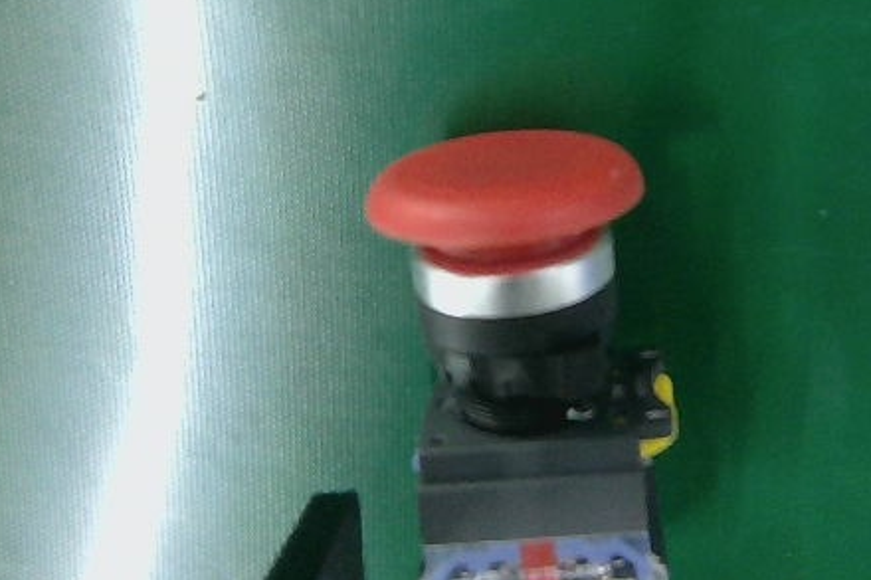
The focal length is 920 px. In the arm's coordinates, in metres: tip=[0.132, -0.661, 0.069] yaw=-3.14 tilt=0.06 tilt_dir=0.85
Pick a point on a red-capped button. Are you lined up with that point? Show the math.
Red-capped button: at (513, 194)
Spot straight below the gripper: (632, 507)
Offset right in the image: about -0.017 m
Offset up in the image: about 0.060 m
Image right, in the arm's axes = (cos(yaw), sin(yaw)) = (cos(-3.14), sin(-3.14)) = (-1.000, -0.002)
Image up, in the arm's axes = (-sin(yaw), cos(yaw)) = (0.002, -1.000)
Move = offset right * image right + offset up * image up = -0.017 * (-1.000, -0.002) + 0.060 * (0.002, -1.000) = (0.017, -0.060) m
Goal = tip + move = (0.132, -0.661) + (0.017, -0.060) = (0.149, -0.721) m
Length of the move = sqrt(0.017^2 + (-0.060)^2) = 0.062 m
Lined up (within 0.02 m)? 0.062 >= 0.02, so no
